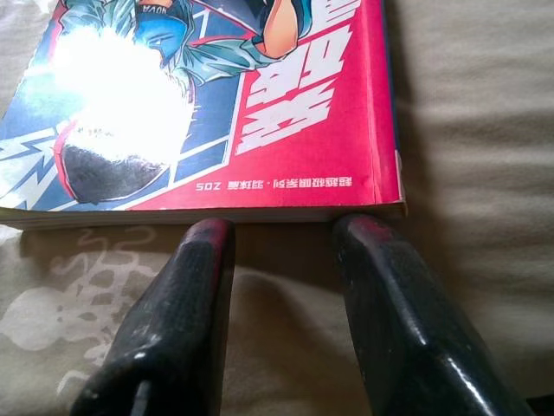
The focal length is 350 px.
Q: What's the distance from my viewpoint to point (169, 159) (m)? Reply in plain English.
A: 0.122 m.
Q: At what distance from the camera does point (145, 262) appear (m)? Reply in plain English.
A: It's 0.115 m away.
Q: I need the actual distance from point (421, 29) to point (16, 245), not the on-screen one. Use m. Reply in plain English.
A: I'd say 0.171 m.
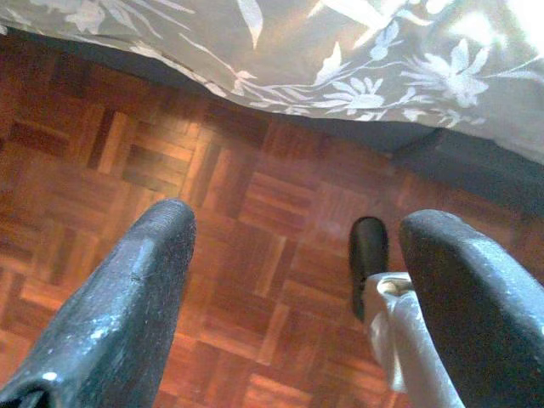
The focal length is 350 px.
Q: What's the distance from my viewpoint to point (208, 109) (m)? Reply in plain English.
A: 0.682 m.
Q: At what distance from the camera does point (223, 48) appear (m)? Reply in plain English.
A: It's 0.309 m away.
Q: I need the actual distance from point (223, 48) to point (208, 109), not the on-screen one. Use m. Reply in plain English.
A: I'd say 0.386 m.
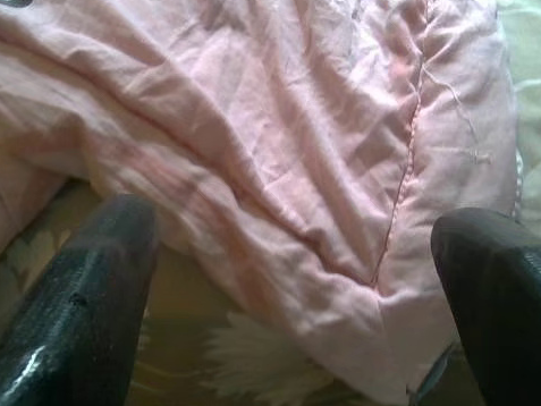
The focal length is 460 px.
Q: What's the distance from my viewpoint to point (296, 385) (m)? Reply in plain English.
A: 0.241 m.
Q: At what distance from the camera does point (292, 76) appear (m)? Reply in plain English.
A: It's 0.221 m away.
Q: I need the actual distance from point (234, 193) to point (478, 28), not the on-screen one. Use m. Reply in plain English.
A: I'd say 0.141 m.
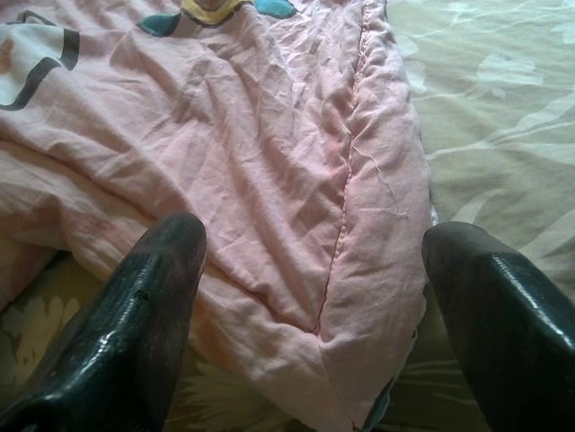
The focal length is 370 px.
Q: What's the distance from my viewpoint to point (104, 240) (m)? Reply in plain English.
A: 0.182 m.
Q: At what distance from the camera does point (161, 274) appear (m)? Reply in plain English.
A: It's 0.068 m away.
Q: I need the actual distance from point (260, 245) to point (284, 148), not the on-screen one. Use m. Reply in plain English.
A: I'd say 0.060 m.
